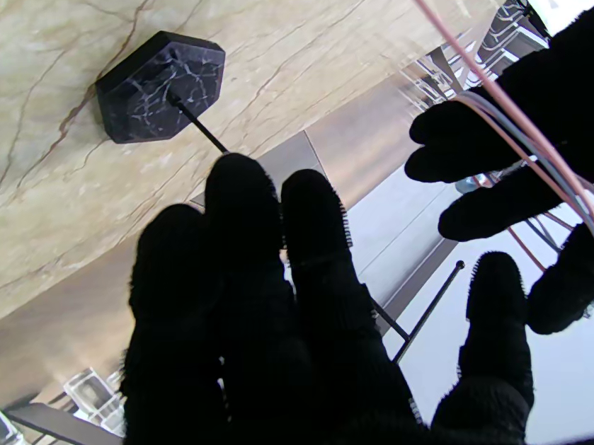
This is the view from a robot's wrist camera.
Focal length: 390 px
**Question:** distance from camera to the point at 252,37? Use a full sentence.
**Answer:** In this image, the depth of the point at 252,37 is roughly 31.5 centimetres.

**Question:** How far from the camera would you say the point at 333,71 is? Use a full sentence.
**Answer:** In camera coordinates, the point at 333,71 has a depth of 47.8 centimetres.

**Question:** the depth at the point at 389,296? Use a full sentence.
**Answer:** The distance from the camera to the point at 389,296 is 59.2 centimetres.

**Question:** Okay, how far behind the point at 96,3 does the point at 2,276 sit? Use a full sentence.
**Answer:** The depth offset of the point at 2,276 relative to the point at 96,3 is 14.6 centimetres.

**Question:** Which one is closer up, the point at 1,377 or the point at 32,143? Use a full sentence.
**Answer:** Checking the point at 1,377 against the point at 32,143, the one with less depth is the point at 32,143.

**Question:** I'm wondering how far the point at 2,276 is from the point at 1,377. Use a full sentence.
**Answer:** Taking depth into account, the point at 1,377 and the point at 2,276 are 14.2 centimetres apart.

